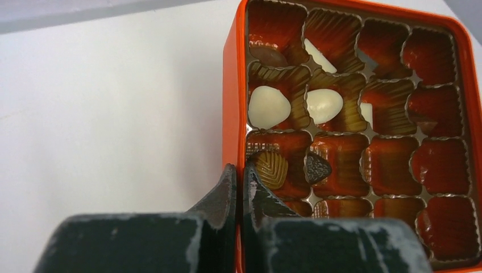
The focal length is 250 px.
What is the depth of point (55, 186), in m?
0.198
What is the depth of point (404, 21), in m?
0.178
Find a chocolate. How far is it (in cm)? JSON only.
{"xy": [318, 168], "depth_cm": 17.8}
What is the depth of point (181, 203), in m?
0.213
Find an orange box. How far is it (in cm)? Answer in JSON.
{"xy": [369, 16], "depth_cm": 17.4}
